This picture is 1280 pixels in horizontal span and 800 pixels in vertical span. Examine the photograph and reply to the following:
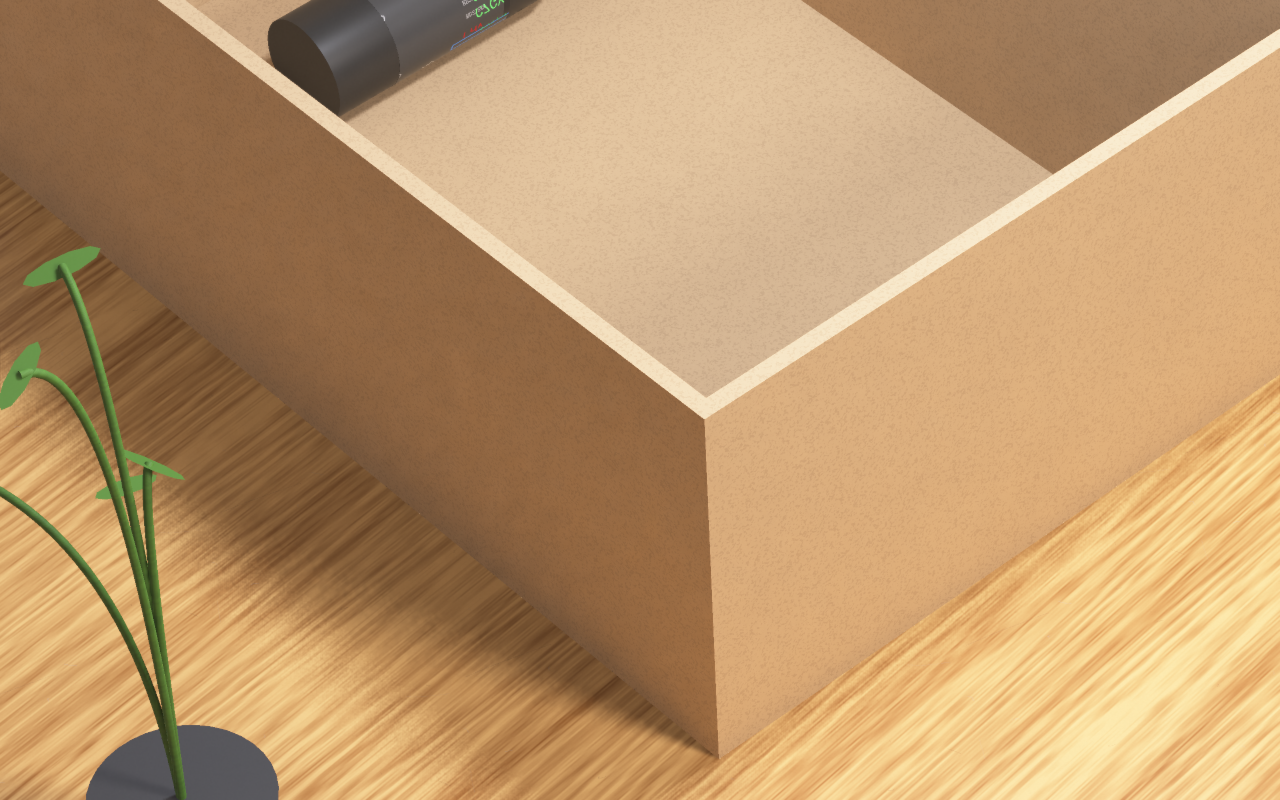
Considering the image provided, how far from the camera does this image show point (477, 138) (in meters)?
2.77

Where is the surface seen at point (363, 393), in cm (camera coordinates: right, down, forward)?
(-13.3, -0.3, 256.4)

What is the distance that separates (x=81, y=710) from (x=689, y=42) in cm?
54.6

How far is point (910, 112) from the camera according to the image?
2.77 metres

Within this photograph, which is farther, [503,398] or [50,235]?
[50,235]

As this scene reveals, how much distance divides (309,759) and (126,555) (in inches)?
6.48

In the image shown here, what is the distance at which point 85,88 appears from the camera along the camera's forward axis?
2639 millimetres

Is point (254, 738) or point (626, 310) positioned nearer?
point (254, 738)

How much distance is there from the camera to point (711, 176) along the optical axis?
274.5 cm

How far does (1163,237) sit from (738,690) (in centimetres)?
29.2

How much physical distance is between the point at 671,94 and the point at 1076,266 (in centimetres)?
40.2

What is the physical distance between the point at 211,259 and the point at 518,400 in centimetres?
25.1

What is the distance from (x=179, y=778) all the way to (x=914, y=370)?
1.235ft

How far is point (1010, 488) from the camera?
8.241 ft

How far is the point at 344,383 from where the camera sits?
2.58 m

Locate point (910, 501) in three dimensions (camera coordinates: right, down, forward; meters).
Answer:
(0.125, 0.047, 2.458)

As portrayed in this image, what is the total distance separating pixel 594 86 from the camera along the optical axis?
2799mm

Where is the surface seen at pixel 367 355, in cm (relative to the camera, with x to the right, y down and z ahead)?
(-13.0, -2.1, 254.0)

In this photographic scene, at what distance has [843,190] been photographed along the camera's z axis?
273.3cm

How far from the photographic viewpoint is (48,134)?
2.70 metres
